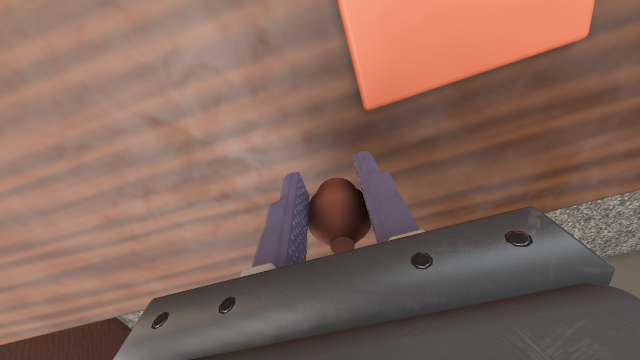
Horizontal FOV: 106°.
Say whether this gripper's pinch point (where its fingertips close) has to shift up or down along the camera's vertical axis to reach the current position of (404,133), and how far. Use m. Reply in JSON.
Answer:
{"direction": "up", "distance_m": 0.033}

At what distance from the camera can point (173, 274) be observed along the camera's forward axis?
0.849 feet

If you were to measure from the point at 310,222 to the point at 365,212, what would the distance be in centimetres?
3.0

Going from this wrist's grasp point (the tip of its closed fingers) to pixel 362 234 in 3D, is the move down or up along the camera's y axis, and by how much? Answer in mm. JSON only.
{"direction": "down", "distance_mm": 32}

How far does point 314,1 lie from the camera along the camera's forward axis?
0.468 ft

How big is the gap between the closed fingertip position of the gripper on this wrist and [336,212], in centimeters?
3.5

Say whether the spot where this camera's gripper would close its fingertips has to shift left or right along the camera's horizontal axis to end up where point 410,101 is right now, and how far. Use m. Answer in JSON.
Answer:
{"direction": "right", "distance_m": 0.058}

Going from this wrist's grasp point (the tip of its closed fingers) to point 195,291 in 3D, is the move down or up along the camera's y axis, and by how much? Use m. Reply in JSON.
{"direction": "down", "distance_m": 0.035}

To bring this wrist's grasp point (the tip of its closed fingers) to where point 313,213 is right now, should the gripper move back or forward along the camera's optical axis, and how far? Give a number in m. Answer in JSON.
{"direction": "back", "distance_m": 0.023}

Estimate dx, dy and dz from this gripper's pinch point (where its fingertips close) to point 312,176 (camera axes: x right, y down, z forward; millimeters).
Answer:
(-12, 0, 48)

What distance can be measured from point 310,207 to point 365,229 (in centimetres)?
3.2

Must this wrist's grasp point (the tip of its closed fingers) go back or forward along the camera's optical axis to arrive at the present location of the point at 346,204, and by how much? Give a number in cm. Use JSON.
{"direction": "back", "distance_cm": 2.8}

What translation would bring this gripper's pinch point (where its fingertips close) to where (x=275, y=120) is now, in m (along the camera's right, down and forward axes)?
(-0.039, -0.041, 0.025)

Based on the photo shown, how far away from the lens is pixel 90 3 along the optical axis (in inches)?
5.60

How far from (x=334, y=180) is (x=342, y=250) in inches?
1.74

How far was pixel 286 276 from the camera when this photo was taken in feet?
0.214

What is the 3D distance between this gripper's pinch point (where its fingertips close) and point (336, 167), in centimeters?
4.6

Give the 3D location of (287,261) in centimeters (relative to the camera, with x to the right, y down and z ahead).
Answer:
(-1.2, 3.0, 9.1)

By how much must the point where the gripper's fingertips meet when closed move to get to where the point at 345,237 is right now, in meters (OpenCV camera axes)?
(0.006, 0.030, -0.036)

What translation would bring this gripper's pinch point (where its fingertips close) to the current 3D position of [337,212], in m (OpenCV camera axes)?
(0.003, 0.019, -0.029)
